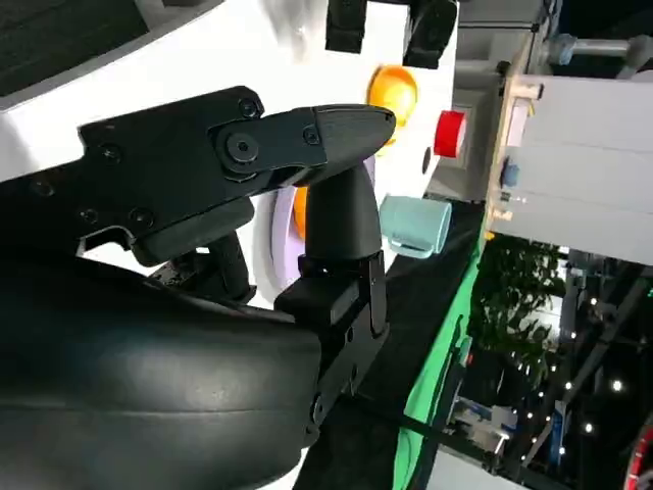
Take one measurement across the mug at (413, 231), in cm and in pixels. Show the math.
True size ≈ 9.0 cm
Edges: (410, 256), (417, 198)
Size in the image = sqrt((417 - 410)^2 + (256 - 198)^2) = 58 px
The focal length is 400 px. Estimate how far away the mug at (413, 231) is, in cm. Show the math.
Distance = focal length * true size / size in the image = 400 * 9.0 / 58 = 62.1 cm
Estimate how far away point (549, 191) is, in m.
2.22
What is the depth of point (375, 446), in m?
0.85
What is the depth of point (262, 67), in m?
0.27
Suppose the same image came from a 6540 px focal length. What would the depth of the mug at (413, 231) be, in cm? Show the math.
Distance = focal length * true size / size in the image = 6540 * 9.0 / 58 = 1014.8 cm
